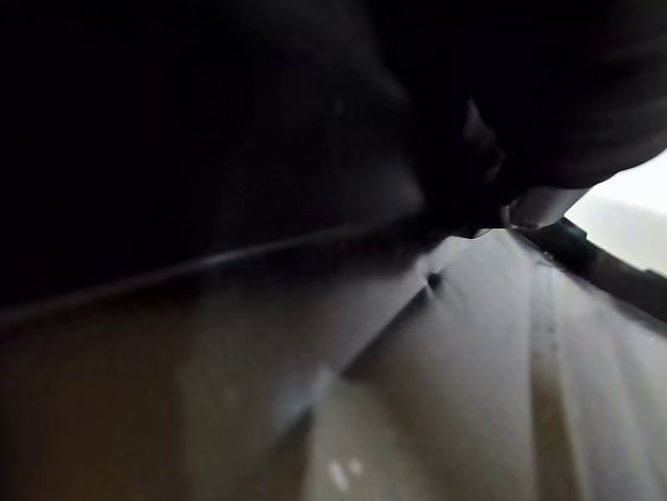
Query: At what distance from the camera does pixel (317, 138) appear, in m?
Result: 0.068 meters
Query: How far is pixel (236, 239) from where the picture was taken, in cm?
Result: 6.3 centimeters
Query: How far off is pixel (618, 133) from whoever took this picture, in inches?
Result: 2.2 inches
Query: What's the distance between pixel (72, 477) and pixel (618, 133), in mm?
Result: 93 millimeters
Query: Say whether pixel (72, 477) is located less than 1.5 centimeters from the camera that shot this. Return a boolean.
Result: false
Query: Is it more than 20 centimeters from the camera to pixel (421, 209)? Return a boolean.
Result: false
